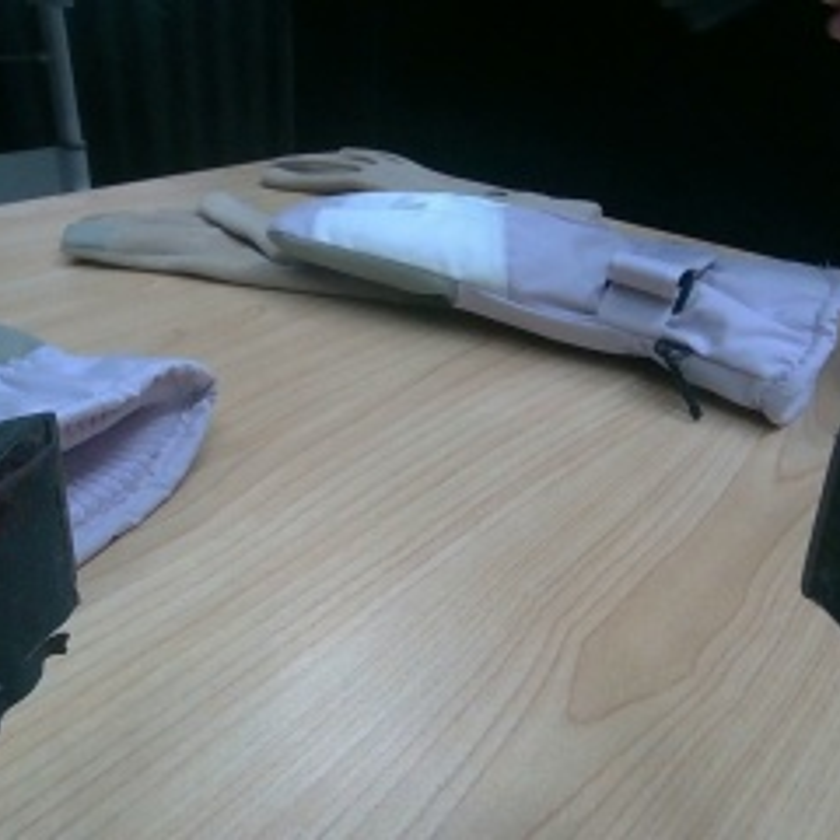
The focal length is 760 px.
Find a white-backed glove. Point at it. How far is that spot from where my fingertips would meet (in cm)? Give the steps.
Where the fingertips would meet: pixel (436, 464), depth ≈ 11.2 cm
White-backed glove: pixel (729, 316), depth ≈ 26.7 cm
Ahead = object depth - fingertip depth = 26.7 - 11.2 = 15.5 cm
Right of the fingertips ≈ 11.9 cm
Down from the fingertips ≈ -4.3 cm
Straight-line distance = sqrt(ahead^2 + right^2 + down^2) = sqrt(15.5^2 + 11.9^2 + (-4.3)^2) = 20.0 cm
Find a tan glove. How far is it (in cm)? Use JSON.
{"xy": [355, 169], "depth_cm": 55.2}
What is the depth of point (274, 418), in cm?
26.3
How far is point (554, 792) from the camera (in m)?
0.143
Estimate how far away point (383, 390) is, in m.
0.284
